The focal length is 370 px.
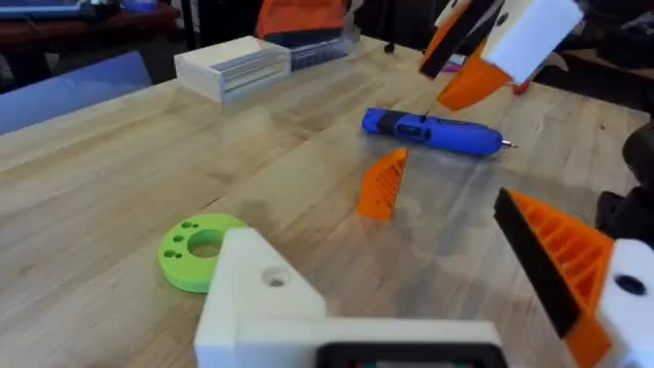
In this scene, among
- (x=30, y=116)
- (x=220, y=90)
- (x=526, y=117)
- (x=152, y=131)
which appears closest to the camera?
(x=152, y=131)

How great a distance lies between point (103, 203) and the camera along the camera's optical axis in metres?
0.41

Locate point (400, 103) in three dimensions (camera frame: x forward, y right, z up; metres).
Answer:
(0.684, 0.140, 0.155)

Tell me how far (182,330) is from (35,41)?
1.28 m

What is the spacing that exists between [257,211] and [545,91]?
0.70 m

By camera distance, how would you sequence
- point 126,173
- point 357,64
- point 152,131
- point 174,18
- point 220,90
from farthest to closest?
point 174,18 → point 357,64 → point 220,90 → point 152,131 → point 126,173

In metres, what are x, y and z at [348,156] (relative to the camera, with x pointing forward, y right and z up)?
(0.528, 0.035, 0.044)

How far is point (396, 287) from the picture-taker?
0.35 metres

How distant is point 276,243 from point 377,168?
0.439 feet

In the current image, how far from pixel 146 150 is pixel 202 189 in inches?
4.74

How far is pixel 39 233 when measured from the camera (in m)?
0.37

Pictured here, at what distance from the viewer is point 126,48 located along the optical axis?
1565 millimetres

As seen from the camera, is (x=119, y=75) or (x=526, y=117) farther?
(x=119, y=75)

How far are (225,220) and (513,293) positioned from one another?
0.29m

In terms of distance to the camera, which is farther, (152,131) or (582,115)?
(582,115)

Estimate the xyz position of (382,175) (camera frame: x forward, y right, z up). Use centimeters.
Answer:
(39.5, 6.2, 1.3)

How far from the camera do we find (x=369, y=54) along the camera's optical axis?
0.89 meters

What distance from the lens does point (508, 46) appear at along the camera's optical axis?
25.2 centimetres

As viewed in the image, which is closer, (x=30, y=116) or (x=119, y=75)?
(x=30, y=116)

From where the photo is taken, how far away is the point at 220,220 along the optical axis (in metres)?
0.38

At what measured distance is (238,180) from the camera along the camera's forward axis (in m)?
0.46

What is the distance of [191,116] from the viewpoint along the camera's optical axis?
583mm

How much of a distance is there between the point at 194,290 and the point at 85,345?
8.6 cm
